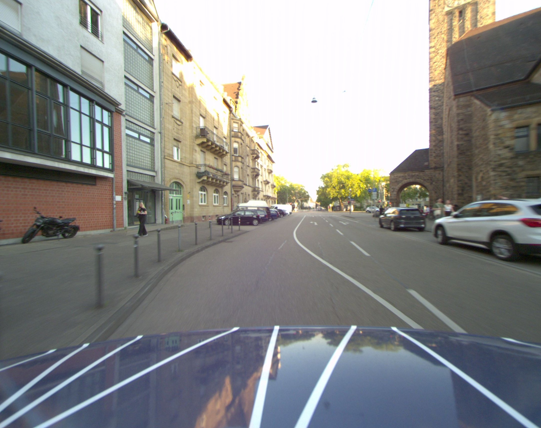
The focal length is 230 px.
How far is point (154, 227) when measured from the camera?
1574 cm

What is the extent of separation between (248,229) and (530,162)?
17528 millimetres

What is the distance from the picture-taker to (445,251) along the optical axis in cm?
762

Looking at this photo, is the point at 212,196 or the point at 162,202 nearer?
the point at 162,202

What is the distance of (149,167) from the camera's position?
17031 mm

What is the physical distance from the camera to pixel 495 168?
1270cm

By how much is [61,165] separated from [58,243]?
10.9 feet

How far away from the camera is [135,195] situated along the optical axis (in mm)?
17764

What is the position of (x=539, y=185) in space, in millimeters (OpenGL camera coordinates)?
(14590, 1573, -11928)

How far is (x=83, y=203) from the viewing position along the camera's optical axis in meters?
11.8

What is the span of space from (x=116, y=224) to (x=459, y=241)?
1653 cm

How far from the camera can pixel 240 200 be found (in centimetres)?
3682

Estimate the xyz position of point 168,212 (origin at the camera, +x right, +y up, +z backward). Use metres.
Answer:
(-8.17, 0.14, -18.47)

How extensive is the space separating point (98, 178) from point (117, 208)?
6.66ft

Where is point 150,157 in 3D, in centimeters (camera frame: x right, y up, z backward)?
(-892, 418, -1724)

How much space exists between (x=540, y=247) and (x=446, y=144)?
101 feet

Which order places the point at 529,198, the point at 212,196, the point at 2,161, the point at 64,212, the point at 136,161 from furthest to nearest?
1. the point at 212,196
2. the point at 136,161
3. the point at 529,198
4. the point at 64,212
5. the point at 2,161

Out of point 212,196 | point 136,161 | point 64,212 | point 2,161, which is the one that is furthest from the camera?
point 212,196

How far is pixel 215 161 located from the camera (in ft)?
88.4

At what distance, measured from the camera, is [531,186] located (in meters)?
13.0

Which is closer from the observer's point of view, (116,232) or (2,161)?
(2,161)

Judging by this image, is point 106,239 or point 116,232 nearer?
point 106,239

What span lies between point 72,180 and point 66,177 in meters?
0.29
